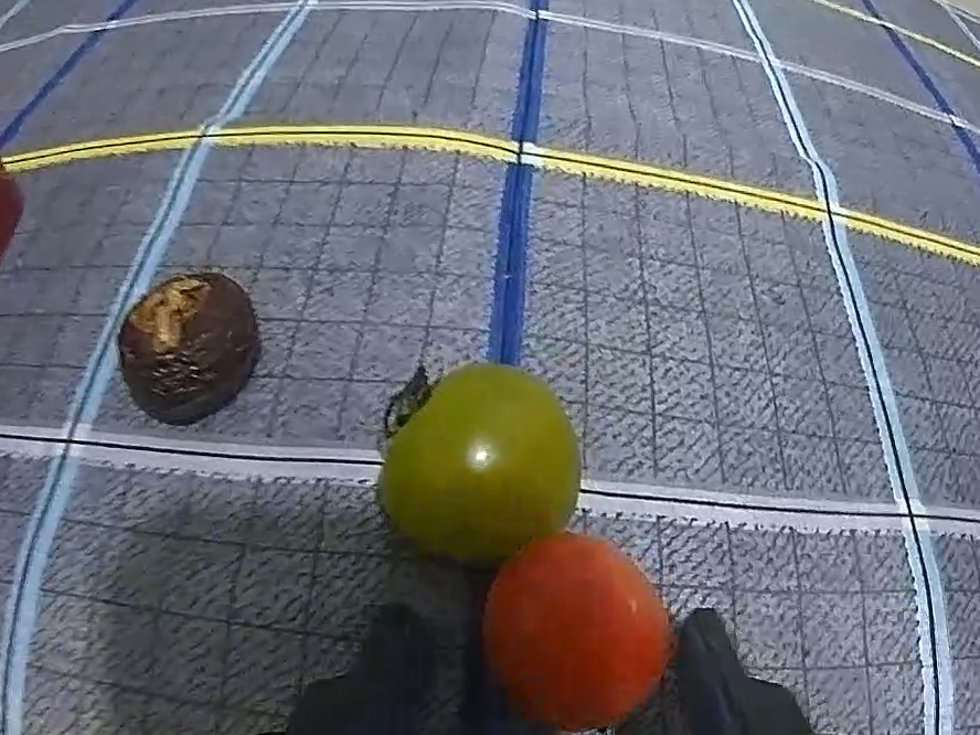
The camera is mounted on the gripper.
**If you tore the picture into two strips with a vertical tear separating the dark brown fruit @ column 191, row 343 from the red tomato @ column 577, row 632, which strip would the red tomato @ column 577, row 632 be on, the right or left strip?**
Right.

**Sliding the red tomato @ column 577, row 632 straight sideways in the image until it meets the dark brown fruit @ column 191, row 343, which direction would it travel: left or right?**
Left.

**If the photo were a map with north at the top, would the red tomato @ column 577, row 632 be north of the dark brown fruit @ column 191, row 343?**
No.

